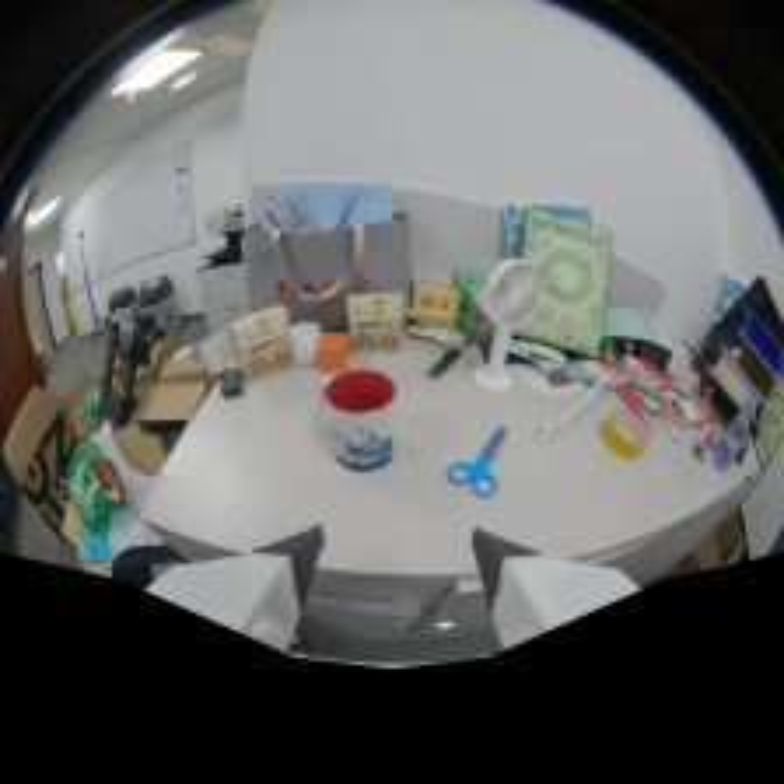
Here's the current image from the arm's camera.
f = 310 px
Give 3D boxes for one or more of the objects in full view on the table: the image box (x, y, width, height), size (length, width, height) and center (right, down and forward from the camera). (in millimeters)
white mug: [318, 371, 78, 101], [86, 84, 93], [-40, 36, 361] mm

